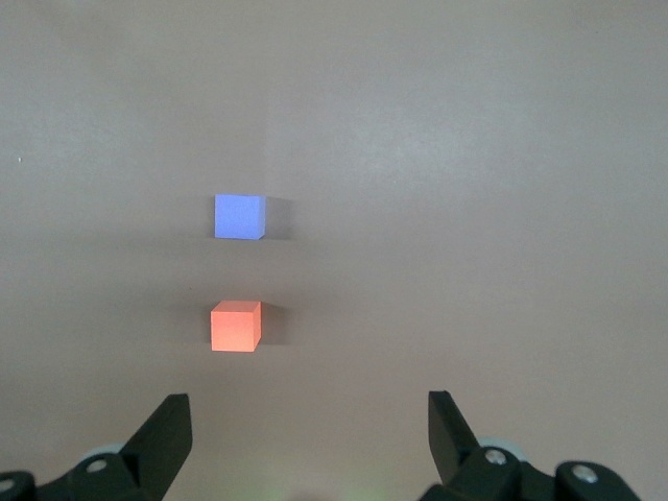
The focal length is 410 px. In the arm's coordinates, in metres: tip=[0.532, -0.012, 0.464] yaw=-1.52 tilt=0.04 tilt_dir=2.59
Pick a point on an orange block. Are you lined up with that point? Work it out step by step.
Orange block: at (235, 318)
Where the gripper would land: (334, 245)
Gap right in the image ≈ -0.141 m
Gap up in the image ≈ -0.099 m
Image right, in the arm's axes = (cos(yaw), sin(yaw)) = (cos(-1.52), sin(-1.52)) = (0.051, -0.999)
Image up, in the arm's axes = (-sin(yaw), cos(yaw)) = (0.999, 0.051)
Move = gap right × image right + gap up × image up = -0.141 × (0.051, -0.999) + (-0.099) × (0.999, 0.051) = (-0.106, 0.136) m
Target = tip + move = (0.532, -0.012) + (-0.106, 0.136) = (0.426, 0.124) m
Distance to move = √((-0.106)² + 0.136²) = 0.172 m
Lined up (within 0.02 m)? 0.172 ≥ 0.02, so no
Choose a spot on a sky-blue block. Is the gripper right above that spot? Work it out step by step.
Sky-blue block: at (240, 213)
Where the gripper would land: (334, 245)
Gap right in the image ≈ -0.127 m
Gap up in the image ≈ 0.053 m
Image right, in the arm's axes = (cos(yaw), sin(yaw)) = (cos(-1.52), sin(-1.52)) = (0.051, -0.999)
Image up, in the arm's axes = (-sin(yaw), cos(yaw)) = (0.999, 0.051)
Move = gap right × image right + gap up × image up = -0.127 × (0.051, -0.999) + 0.053 × (0.999, 0.051) = (0.046, 0.130) m
Target = tip + move = (0.532, -0.012) + (0.046, 0.130) = (0.578, 0.118) m
Distance to move = √(0.046² + 0.130²) = 0.138 m
Lined up (within 0.02 m)? 0.138 ≥ 0.02, so no
